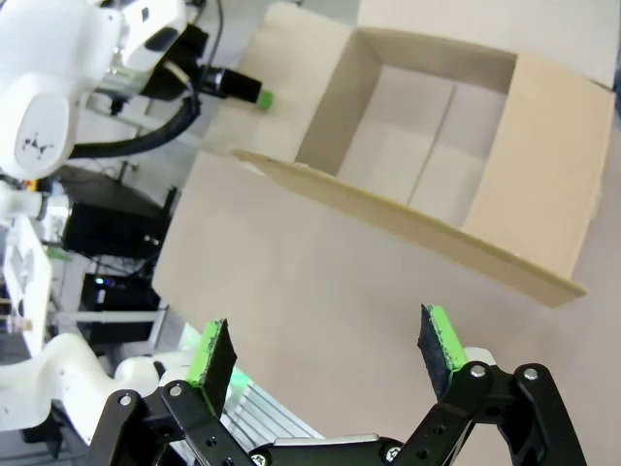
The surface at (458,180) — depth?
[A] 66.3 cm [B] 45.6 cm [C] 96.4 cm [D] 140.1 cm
[B] 45.6 cm
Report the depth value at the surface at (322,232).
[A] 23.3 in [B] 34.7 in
[A] 23.3 in
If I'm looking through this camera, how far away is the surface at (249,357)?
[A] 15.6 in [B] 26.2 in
[B] 26.2 in
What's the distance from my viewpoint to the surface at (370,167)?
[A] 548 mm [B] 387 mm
[A] 548 mm
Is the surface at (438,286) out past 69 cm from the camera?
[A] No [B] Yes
[A] No
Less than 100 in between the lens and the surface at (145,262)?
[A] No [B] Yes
[B] Yes
